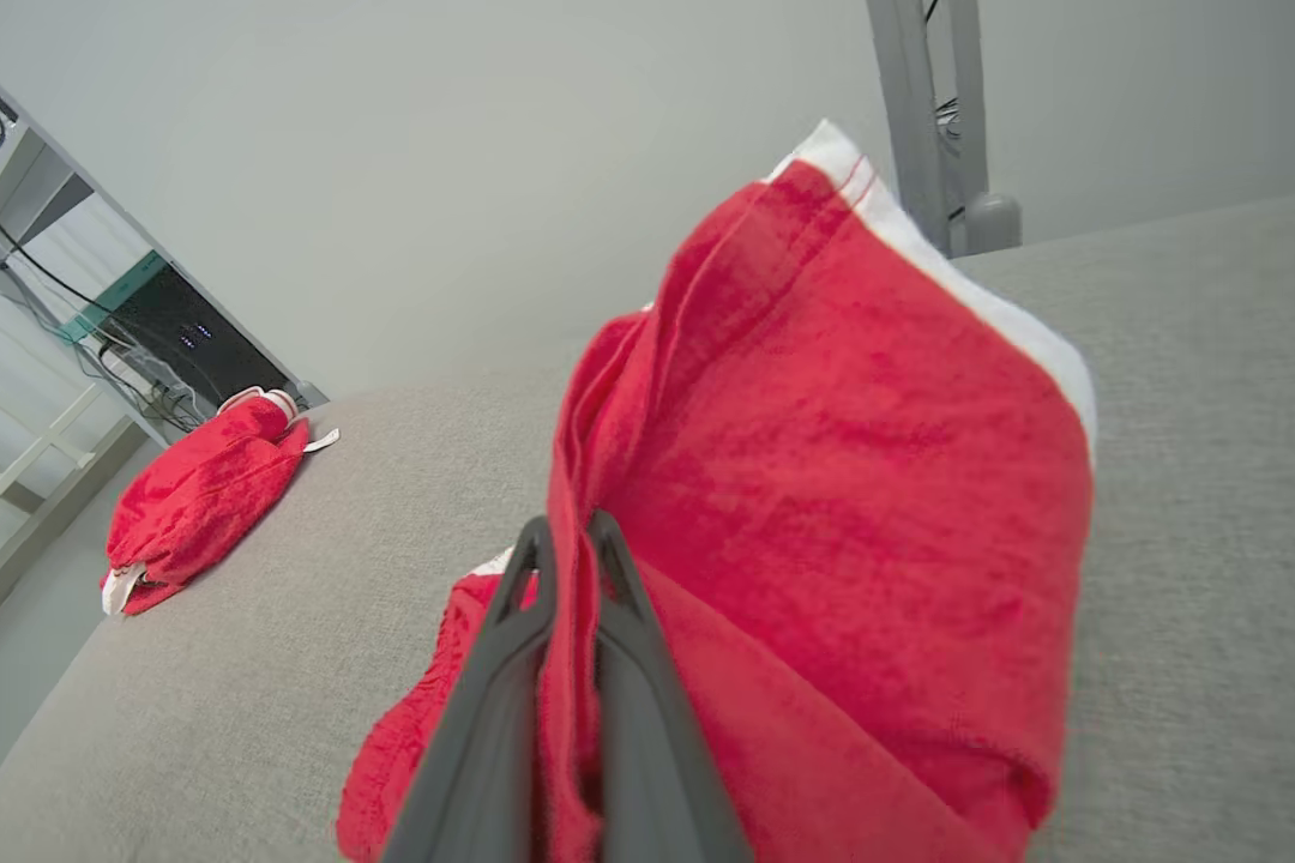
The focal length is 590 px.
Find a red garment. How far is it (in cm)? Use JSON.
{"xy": [212, 483], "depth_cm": 43.1}
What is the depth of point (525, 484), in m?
0.303
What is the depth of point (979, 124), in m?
0.446
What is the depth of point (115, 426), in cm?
205.5
